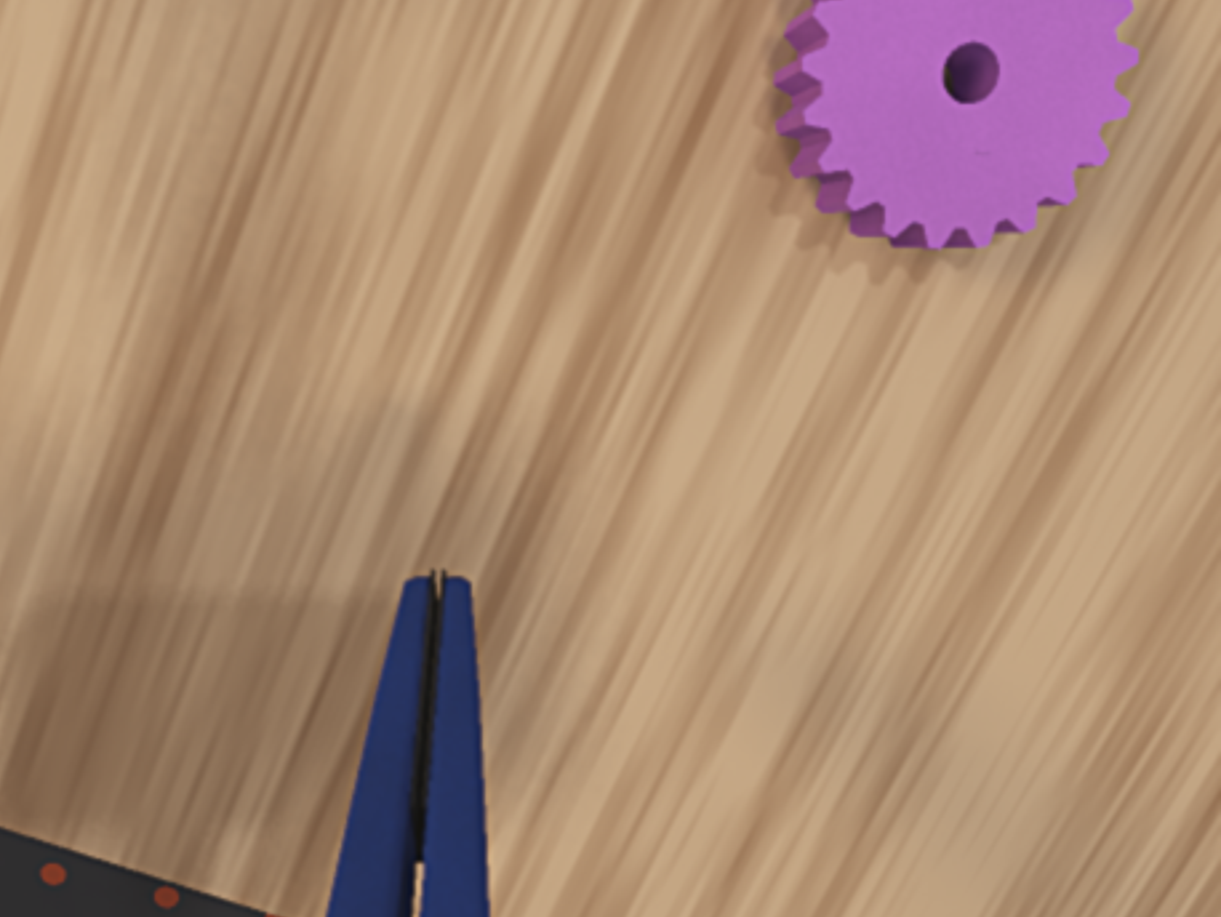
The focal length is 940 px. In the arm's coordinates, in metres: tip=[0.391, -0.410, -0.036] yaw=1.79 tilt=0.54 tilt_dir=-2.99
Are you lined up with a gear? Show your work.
Gear: pixel (1001, 65)
Spot straight below the gripper: (451, 511)
Error right in the picture ≈ 0.085 m
Error up in the picture ≈ 0.073 m
Picture right, in the arm's axes = (cos(yaw), sin(yaw)) = (cos(1.79), sin(1.79)) = (-0.217, 0.976)
Picture up, in the arm's axes = (-sin(yaw), cos(yaw)) = (-0.976, -0.217)
Move = error right × picture right + error up × picture up = 0.085 × (-0.217, 0.976) + 0.073 × (-0.976, -0.217) = (-0.090, 0.067) m
Target = tip + move = (0.391, -0.410) + (-0.090, 0.067) = (0.301, -0.343) m
Distance to move = √((-0.090)² + 0.067²) = 0.112 m
Lined up (within 0.02 m)? 0.112 ≥ 0.02, so no
